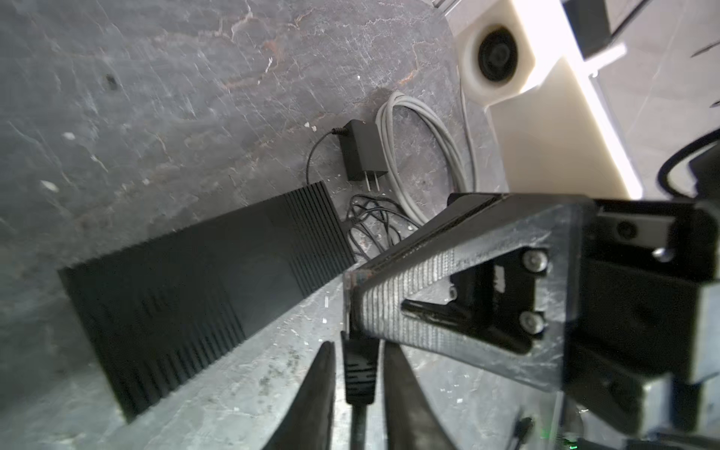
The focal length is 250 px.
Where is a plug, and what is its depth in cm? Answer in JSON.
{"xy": [361, 146], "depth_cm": 23.4}
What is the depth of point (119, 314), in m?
0.11
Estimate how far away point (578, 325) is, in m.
0.09
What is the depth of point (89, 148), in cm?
13.5
